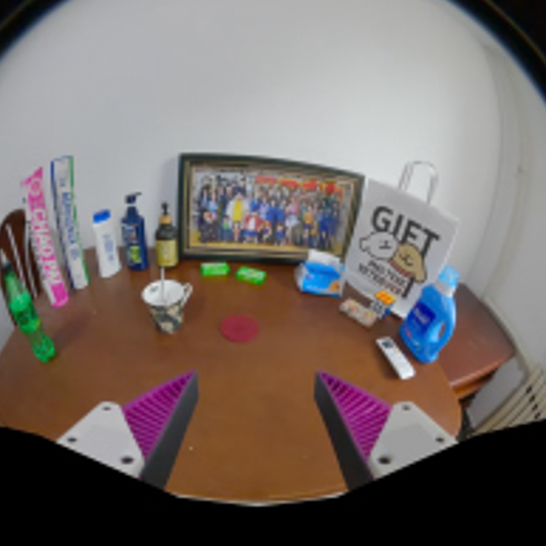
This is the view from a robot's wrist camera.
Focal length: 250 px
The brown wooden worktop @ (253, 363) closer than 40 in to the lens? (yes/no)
Yes
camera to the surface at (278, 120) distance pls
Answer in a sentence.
I'd estimate 27.5 in.
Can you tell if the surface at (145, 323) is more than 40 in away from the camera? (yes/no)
No
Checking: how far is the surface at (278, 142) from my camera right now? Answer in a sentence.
It's roughly 29.2 in from the lens.
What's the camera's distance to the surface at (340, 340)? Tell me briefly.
About 23.0 in.
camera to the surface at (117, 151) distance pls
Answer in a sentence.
It's roughly 25.4 in from the lens.
